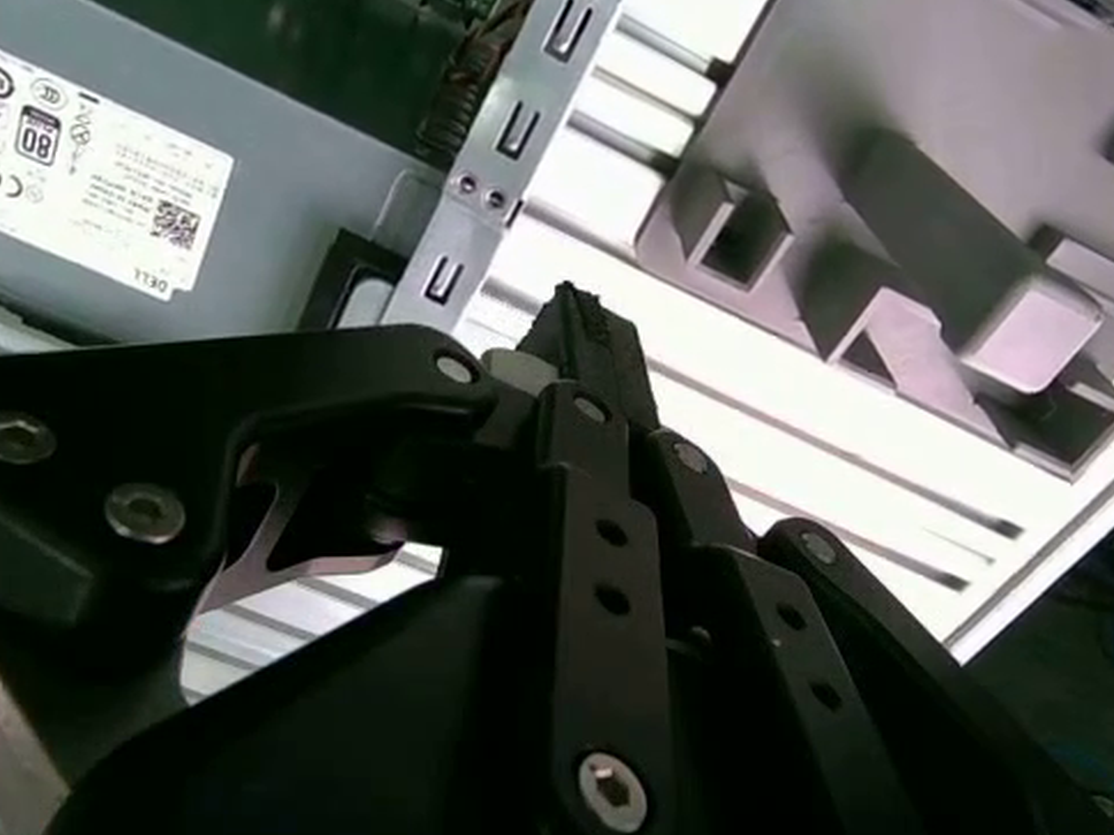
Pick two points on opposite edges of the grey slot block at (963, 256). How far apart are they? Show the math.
True size ≈ 3.0 cm
Opposite edges: (926, 299), (996, 220)
Apparent size = √((996 − 926)² + (299 − 220)²) = 106 px
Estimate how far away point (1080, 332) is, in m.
0.232
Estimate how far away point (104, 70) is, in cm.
19.6
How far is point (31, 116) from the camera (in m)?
0.202
